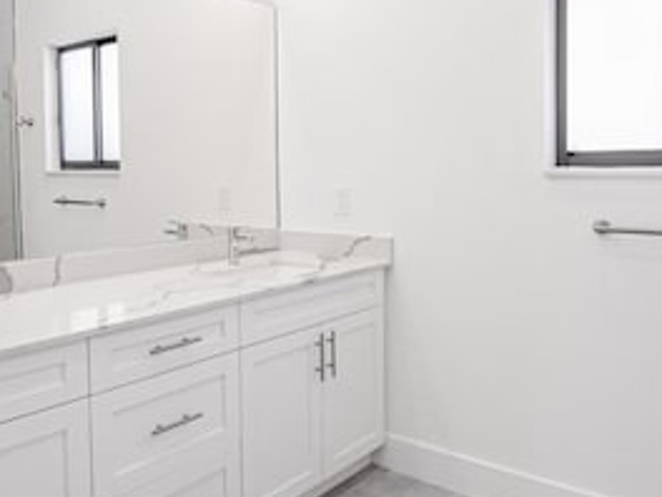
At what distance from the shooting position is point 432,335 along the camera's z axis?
9.05 ft

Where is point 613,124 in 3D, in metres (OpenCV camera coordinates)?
(0.98, -0.44, 2.36)

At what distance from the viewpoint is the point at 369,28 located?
9.01 ft

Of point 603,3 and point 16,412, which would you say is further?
point 603,3

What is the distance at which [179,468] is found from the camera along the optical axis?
2.00 metres

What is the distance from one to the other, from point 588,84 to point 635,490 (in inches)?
54.2

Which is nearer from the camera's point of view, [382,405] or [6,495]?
[6,495]

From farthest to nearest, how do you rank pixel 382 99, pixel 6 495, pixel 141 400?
pixel 382 99 > pixel 141 400 > pixel 6 495

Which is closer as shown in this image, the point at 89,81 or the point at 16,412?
the point at 16,412

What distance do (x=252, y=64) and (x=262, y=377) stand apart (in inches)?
56.8

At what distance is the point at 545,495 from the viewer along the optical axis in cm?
252

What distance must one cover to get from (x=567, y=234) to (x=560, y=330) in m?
0.34

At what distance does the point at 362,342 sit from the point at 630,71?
1.41 meters

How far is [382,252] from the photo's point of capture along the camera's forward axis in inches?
112

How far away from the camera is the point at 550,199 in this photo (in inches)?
93.8

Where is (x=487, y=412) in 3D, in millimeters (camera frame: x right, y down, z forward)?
(588, 605, 2648)

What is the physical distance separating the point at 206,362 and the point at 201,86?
4.23ft

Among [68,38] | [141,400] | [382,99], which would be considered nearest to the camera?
[141,400]

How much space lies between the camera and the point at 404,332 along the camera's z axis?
284cm

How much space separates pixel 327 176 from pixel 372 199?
0.25 m

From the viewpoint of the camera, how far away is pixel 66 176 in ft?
7.79

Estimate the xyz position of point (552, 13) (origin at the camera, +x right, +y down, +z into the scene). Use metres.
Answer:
(0.78, -0.84, 2.35)

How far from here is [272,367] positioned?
2.33m
